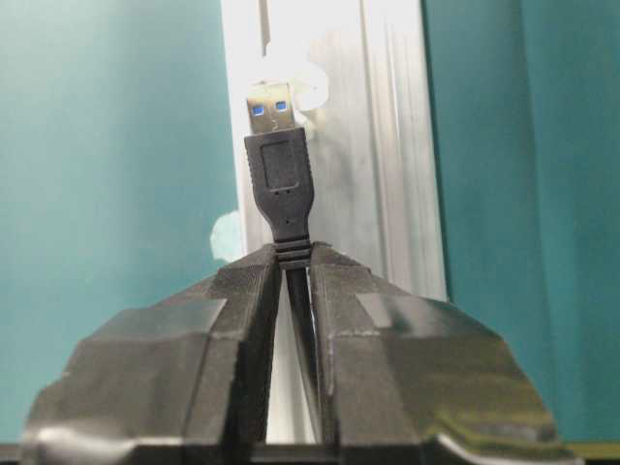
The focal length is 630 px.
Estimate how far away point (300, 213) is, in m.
0.16
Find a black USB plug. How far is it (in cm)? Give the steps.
Location: (276, 147)
Opposite edges: (252, 181), (310, 172)
Apparent size = √((310 - 252)² + (181 - 172)²) = 59 px
Physical size ≈ 1.5 cm
Distance from the camera = focal length × physical size / apparent size = 630 × 1.5 / 59 = 16.0 cm
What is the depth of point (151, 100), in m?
0.21
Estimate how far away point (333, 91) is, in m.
0.19
